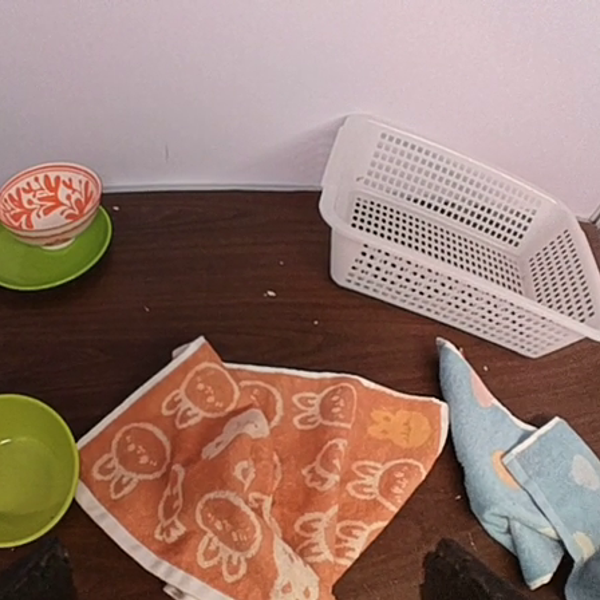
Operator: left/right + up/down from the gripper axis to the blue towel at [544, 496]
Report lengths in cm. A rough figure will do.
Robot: right by 28, down by 19
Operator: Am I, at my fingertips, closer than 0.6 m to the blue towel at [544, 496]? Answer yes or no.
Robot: Yes
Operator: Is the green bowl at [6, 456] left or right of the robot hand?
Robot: left
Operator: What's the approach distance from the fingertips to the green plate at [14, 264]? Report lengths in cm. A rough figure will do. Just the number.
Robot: 36
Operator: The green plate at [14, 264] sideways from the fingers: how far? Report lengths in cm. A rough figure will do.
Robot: left by 25
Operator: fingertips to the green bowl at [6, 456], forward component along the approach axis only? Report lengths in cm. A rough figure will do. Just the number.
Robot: 18
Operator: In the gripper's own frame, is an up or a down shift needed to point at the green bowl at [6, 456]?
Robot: down
